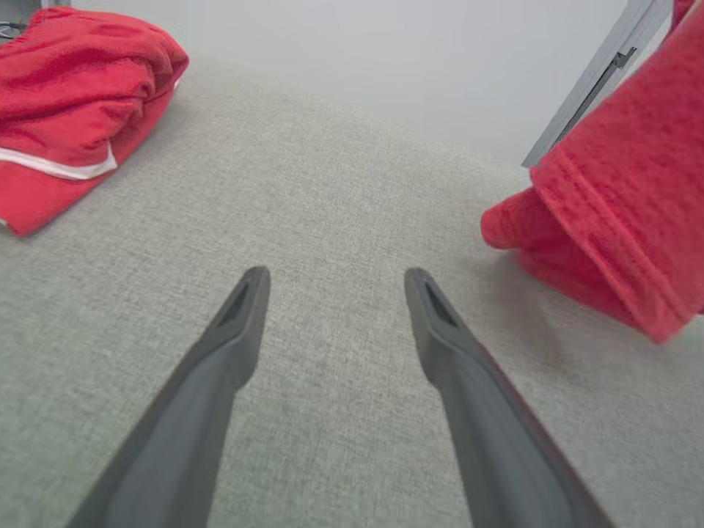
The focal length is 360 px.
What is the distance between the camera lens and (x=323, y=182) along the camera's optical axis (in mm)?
253

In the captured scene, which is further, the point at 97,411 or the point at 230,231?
the point at 230,231

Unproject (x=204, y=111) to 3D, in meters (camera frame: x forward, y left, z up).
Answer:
(0.286, 0.120, 0.124)

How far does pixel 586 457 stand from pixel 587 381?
0.135 feet

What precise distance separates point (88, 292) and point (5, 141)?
0.10 m

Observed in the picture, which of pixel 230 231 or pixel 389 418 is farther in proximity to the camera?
pixel 230 231

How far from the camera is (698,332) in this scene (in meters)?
0.25

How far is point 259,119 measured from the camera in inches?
11.85

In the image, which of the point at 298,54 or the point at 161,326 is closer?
the point at 161,326

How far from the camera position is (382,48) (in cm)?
62.6

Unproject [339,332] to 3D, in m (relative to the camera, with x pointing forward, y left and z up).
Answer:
(0.173, 0.006, -0.033)

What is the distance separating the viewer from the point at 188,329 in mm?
154

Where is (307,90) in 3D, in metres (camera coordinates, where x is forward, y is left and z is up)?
(0.384, 0.048, 0.188)

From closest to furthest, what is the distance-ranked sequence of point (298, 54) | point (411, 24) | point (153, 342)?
point (153, 342) < point (411, 24) < point (298, 54)

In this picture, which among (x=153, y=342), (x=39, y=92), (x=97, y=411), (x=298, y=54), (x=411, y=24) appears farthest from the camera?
(x=298, y=54)

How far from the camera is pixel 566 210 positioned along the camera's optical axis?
0.16m

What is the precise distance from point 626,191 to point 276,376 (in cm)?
16.6

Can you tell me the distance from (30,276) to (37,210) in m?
0.04

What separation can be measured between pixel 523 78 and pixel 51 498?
75.0 centimetres

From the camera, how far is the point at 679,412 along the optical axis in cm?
19.4

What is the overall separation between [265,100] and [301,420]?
29.4 centimetres

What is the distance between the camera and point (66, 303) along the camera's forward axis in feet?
0.48

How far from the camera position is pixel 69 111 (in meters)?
0.18
